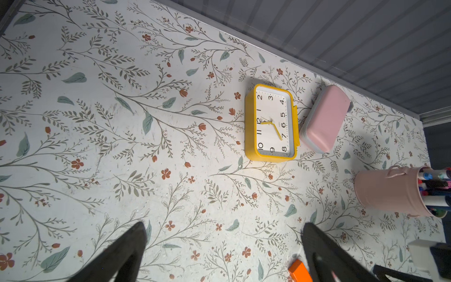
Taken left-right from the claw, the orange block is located 13.2 cm right.
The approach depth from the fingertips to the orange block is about 10.3 cm.
